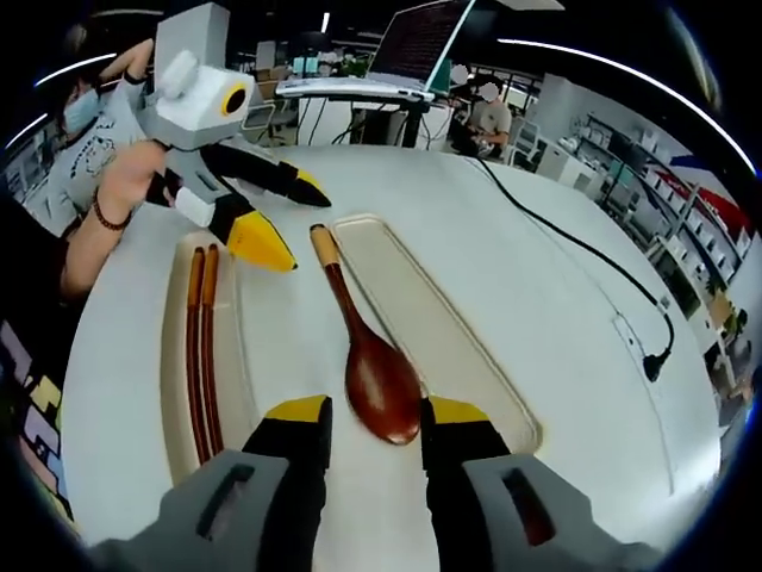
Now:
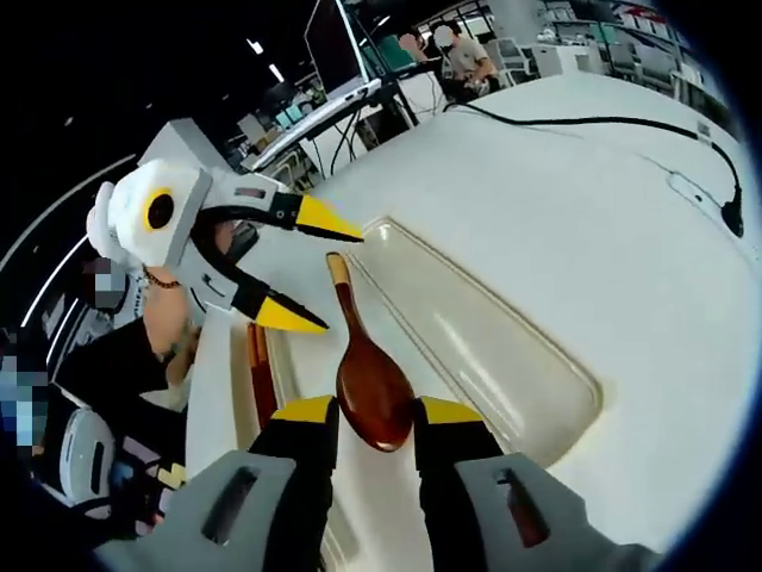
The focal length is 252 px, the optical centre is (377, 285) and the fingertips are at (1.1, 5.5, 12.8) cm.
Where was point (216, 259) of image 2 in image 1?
[221, 163]
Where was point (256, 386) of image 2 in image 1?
[192, 332]
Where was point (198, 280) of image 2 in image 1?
[190, 171]
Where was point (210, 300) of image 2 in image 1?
[192, 188]
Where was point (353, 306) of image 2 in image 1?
[348, 295]
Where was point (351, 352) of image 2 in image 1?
[359, 345]
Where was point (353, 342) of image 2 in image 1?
[357, 335]
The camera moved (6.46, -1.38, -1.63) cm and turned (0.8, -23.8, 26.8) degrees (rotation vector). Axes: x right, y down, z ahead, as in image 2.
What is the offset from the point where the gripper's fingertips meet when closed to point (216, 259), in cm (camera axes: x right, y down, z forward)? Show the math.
Match in image 1: (221, 163)
Lens distortion: large, but it has little effect on this depth
Without the rotation = (221, 163) rotated by (-0.8, 23.8, -26.8) degrees = (310, 235)
Disparity in x = 310 - 216 = 94 px
Pixels from centre = 310 - 377 = -67 px
Depth = (focal length * move right - pixels from centre * move ahead) / disparity = (252 * 6.46 - (-67) * (-1.63)) / 94 = (1627.92 - 109.21) / 94 = 1518.71 / 94 = 16.2 cm
Right of the camera ≈ -12.2 cm
Down from the camera ≈ -2.0 cm
Offset = (right, down, depth) - fingertips = (-12.2, -2.0, 16.2) - (1.1, 5.5, 12.8) = (-13.3, -7.5, 3.4) cm
Would closing now pinch that exact spot? no
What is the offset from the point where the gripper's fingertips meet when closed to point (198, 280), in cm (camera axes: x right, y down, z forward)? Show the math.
Match in image 1: (190, 171)
Lens distortion: large, but it has little effect on this depth
Without the rotation = (190, 171) rotated by (-0.8, 23.8, -26.8) degrees = (295, 253)
Disparity in x = 295 - 198 = 97 px
Pixels from centre = 295 - 377 = -82 px
Depth = (focal length * move right - pixels from centre * move ahead) / disparity = (252 * 6.46 - (-82) * (-1.63)) / 97 = (1627.92 - 133.66) / 97 = 1494.26 / 97 = 15.4 cm
Right of the camera ≈ -13.4 cm
Down from the camera ≈ -0.4 cm
Offset = (right, down, depth) - fingertips = (-13.4, -0.4, 15.4) - (1.1, 5.5, 12.8) = (-14.5, -5.9, 2.6) cm
Would closing now pinch that exact spot? no
